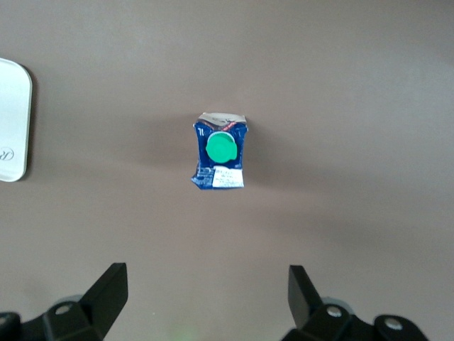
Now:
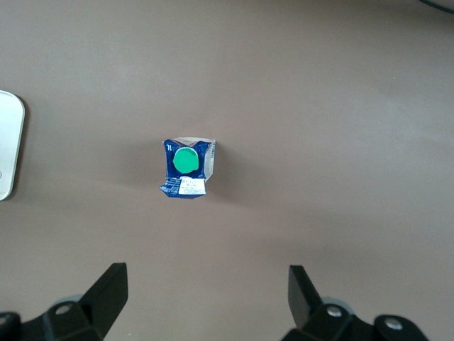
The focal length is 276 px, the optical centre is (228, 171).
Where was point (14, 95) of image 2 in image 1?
[18, 64]
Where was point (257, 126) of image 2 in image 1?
[294, 99]
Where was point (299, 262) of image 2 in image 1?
[331, 248]
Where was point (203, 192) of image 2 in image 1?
[241, 184]
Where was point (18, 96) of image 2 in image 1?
[23, 66]
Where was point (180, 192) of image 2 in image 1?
[214, 184]
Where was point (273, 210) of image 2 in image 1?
[306, 194]
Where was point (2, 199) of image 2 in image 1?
[17, 179]
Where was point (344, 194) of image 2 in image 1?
[387, 177]
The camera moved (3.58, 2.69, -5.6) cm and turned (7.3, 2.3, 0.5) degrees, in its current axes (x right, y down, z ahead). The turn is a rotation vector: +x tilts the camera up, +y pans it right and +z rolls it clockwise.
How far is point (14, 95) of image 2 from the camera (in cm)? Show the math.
Match in image 1: (18, 64)
Lens distortion: small
Corrected for the turn = (18, 64) rotated by (-7.3, -2.3, -0.5) degrees = (8, 102)
Disparity in y = 102 - 95 = 7 px, too small to triangulate
Depth by eye ≈ 52.8 cm
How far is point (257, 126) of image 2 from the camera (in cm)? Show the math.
Match in image 1: (294, 99)
Lens distortion: small
Corrected for the turn = (294, 99) rotated by (-7.3, -2.3, -0.5) degrees = (280, 135)
Disparity in x = 280 - 257 = 23 px
Pixels from centre = 280 - 228 = 52 px
Depth = (focal length × move right - pixels from centre × move ahead) / disparity = (276 × 3.58 - 52 × (-5.6)) / 23 = (988.08 - (-291.2)) / 23 = 1279.28 / 23 = 55.6 cm
